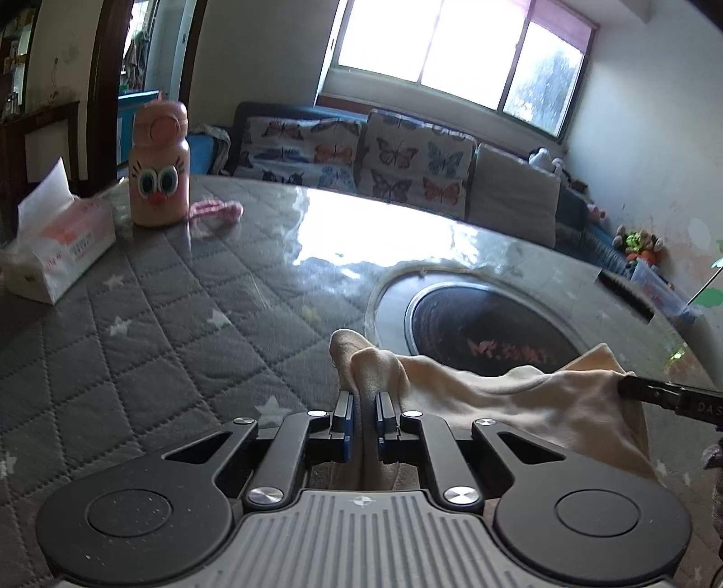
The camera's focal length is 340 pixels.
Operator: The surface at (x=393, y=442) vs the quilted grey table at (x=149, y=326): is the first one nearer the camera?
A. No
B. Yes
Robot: B.
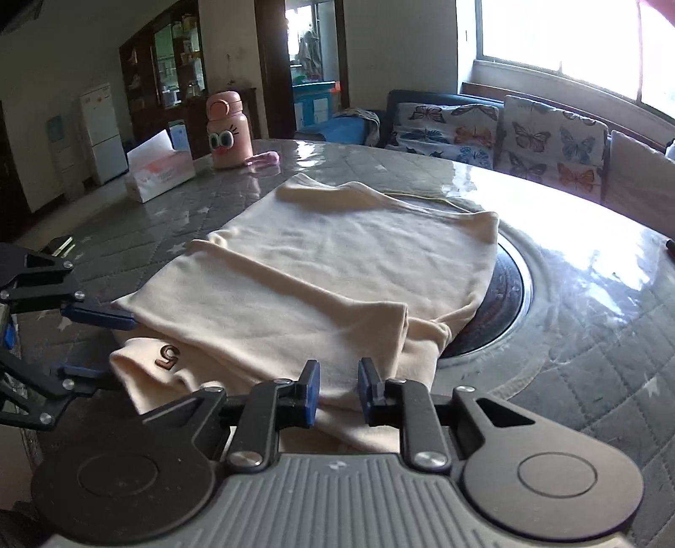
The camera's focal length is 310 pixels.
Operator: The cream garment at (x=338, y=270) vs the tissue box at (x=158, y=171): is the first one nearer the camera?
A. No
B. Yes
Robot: B.
